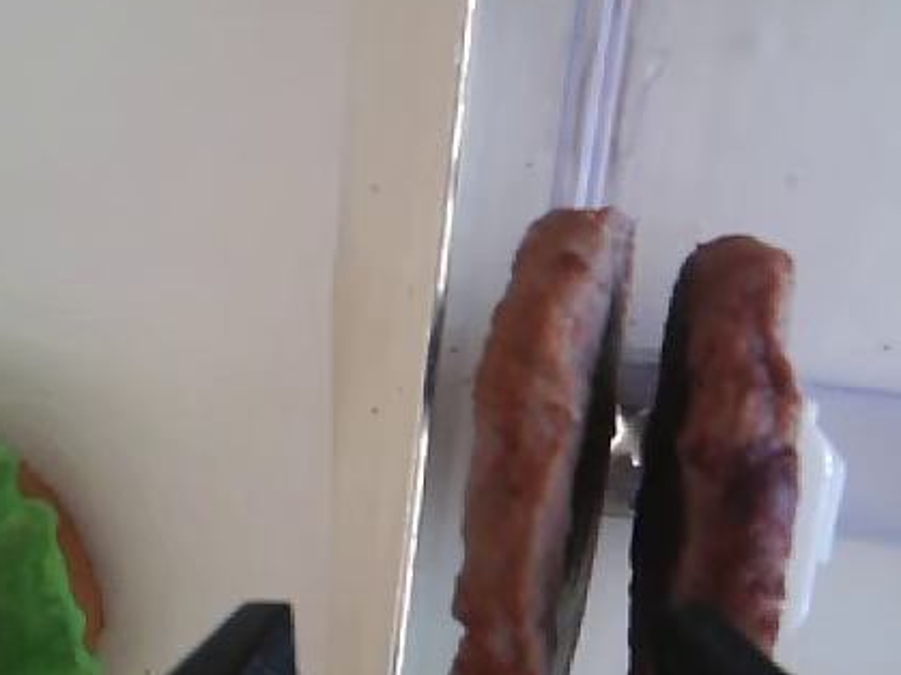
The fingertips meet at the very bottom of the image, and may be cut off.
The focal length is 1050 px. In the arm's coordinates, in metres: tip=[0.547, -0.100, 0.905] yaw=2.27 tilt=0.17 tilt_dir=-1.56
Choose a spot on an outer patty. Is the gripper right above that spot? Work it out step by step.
Outer patty: pixel (727, 469)
Going straight down, the gripper lands at: (497, 583)
Error right in the picture ≈ 0.030 m
Error up in the picture ≈ 0.019 m
Picture right, in the arm's axes = (cos(yaw), sin(yaw)) = (cos(2.27), sin(2.27)) = (-0.644, 0.765)
Picture up, in the arm's axes = (-sin(yaw), cos(yaw)) = (-0.765, -0.644)
Move = error right · picture right + error up · picture up = 0.030 · (-0.644, 0.765) + 0.019 · (-0.765, -0.644) = (-0.034, 0.011) m
Goal = tip + move = (0.547, -0.100) + (-0.034, 0.011) = (0.513, -0.089) m
Distance to move = √((-0.034)² + 0.011²) = 0.036 m
Lined up (within 0.02 m)? 0.036 ≥ 0.02, so no
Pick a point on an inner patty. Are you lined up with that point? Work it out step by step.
Inner patty: pixel (536, 478)
Going straight down, the gripper lands at: (497, 583)
Error right in the picture ≈ 0.004 m
Error up in the picture ≈ 0.016 m
Picture right, in the arm's axes = (cos(yaw), sin(yaw)) = (cos(2.27), sin(2.27)) = (-0.644, 0.765)
Picture up, in the arm's axes = (-sin(yaw), cos(yaw)) = (-0.765, -0.644)
Move = error right · picture right + error up · picture up = 0.004 · (-0.644, 0.765) + 0.016 · (-0.765, -0.644) = (-0.015, -0.007) m
Goal = tip + move = (0.547, -0.100) + (-0.015, -0.007) = (0.532, -0.107) m
Distance to move = √((-0.015)² + (-0.007)²) = 0.017 m
Lined up (within 0.02 m)? 0.017 < 0.02, so yes
